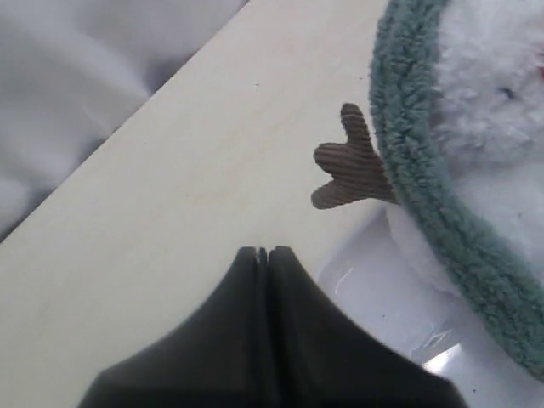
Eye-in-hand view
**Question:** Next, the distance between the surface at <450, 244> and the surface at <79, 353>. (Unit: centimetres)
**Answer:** Roughly 34 centimetres

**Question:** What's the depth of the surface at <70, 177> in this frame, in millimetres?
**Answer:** Roughly 492 millimetres

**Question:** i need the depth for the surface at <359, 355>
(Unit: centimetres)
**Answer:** Roughly 6 centimetres

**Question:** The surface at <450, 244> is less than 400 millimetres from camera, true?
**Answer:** Yep

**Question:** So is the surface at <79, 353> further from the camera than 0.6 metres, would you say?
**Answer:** Nope

